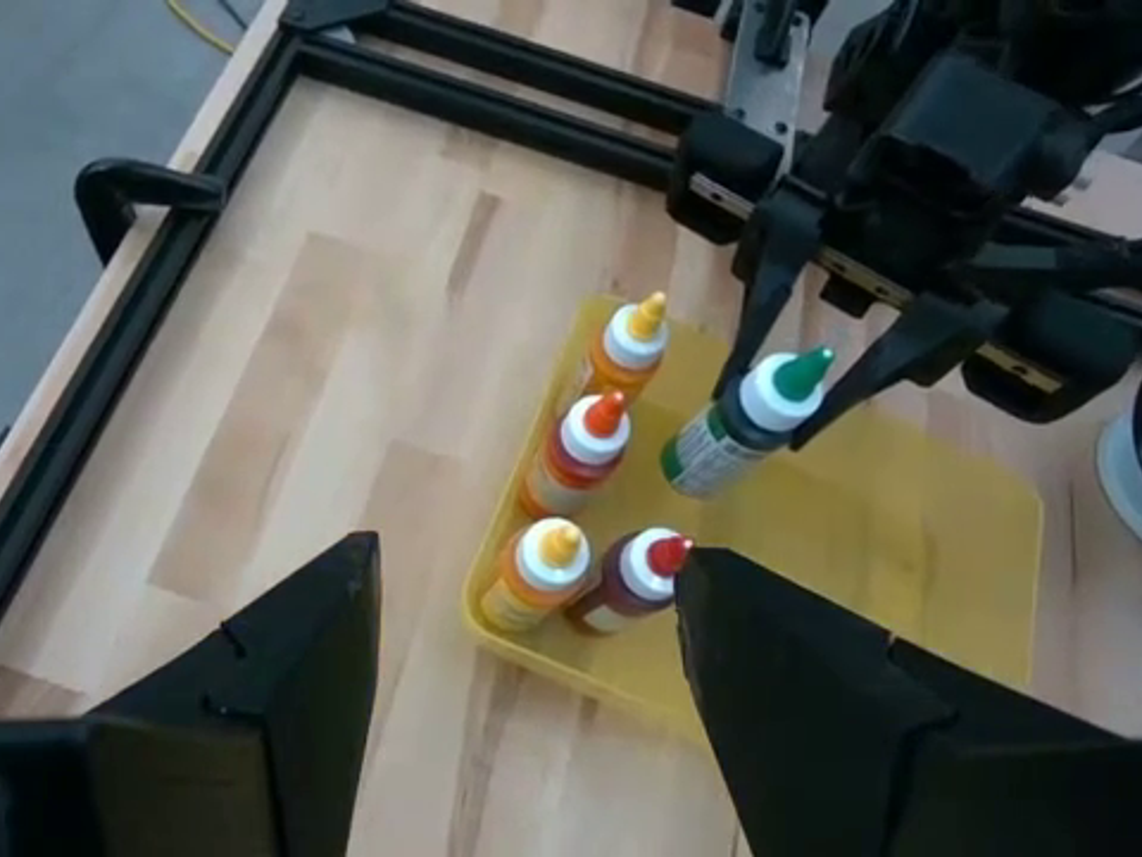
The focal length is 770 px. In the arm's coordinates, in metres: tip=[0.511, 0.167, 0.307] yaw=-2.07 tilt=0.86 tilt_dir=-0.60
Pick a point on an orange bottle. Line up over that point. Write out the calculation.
Orange bottle: pixel (581, 453)
Going straight down, the gripper lands at: (420, 774)
Gap right in the image ≈ 0.060 m
Gap up in the image ≈ 0.118 m
Image right, in the arm's axes = (cos(yaw), sin(yaw)) = (cos(-2.07), sin(-2.07)) = (-0.479, -0.878)
Image up, in the arm's axes = (-sin(yaw), cos(yaw)) = (0.878, -0.479)
Move = gap right × image right + gap up × image up = 0.060 × (-0.479, -0.878) + 0.118 × (0.878, -0.479) = (0.075, -0.109) m
Goal = tip + move = (0.511, 0.167) + (0.075, -0.109) = (0.586, 0.058) m
Length of the move = √(0.075² + (-0.109)²) = 0.132 m
Already lined up (within 0.02 m)? 0.132 ≥ 0.02, so no
